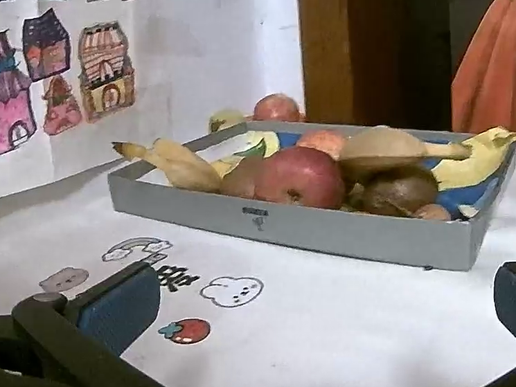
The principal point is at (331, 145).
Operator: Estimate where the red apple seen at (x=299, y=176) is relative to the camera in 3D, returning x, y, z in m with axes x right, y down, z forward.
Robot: (-0.020, 0.025, 0.384)
